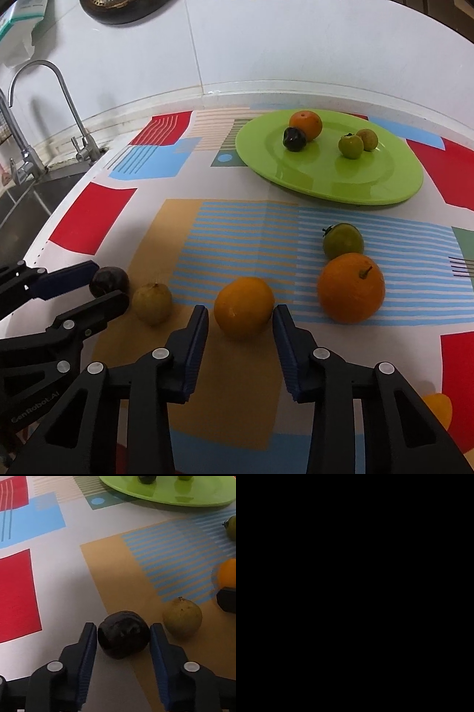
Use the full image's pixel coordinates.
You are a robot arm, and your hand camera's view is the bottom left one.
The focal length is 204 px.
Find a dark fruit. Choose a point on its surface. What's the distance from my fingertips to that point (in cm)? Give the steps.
Where the fingertips would meet: at (122, 629), depth: about 13.1 cm
Dark fruit: at (124, 639), depth: about 10.9 cm
Forward = object depth - fingertip depth = 10.9 - 13.1 = -2.2 cm
Right of the fingertips: about 0.1 cm
Down from the fingertips: about 0.0 cm
Straight-line distance = sqrt(forward^2 + right^2 + down^2) = sqrt((-2.2)^2 + 0.1^2 + 0.0^2) = 2.2 cm
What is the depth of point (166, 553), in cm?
18.5
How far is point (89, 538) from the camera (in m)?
0.200
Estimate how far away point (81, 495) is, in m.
0.260
